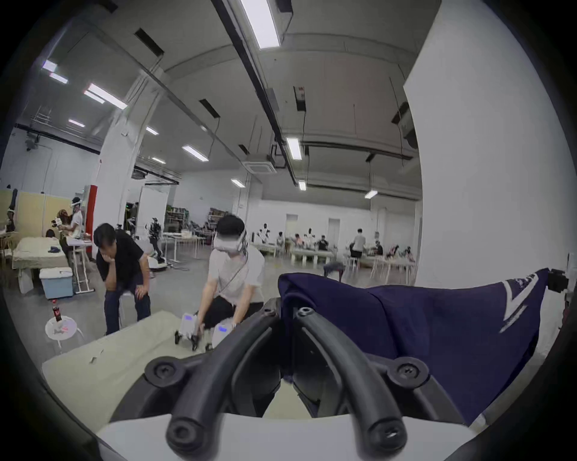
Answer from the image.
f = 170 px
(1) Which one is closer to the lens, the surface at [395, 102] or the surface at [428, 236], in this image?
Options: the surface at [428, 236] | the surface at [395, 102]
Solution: the surface at [428, 236]
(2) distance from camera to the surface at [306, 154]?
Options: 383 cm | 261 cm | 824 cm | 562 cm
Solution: 824 cm
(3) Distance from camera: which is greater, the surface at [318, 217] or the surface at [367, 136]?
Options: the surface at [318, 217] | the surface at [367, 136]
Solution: the surface at [318, 217]
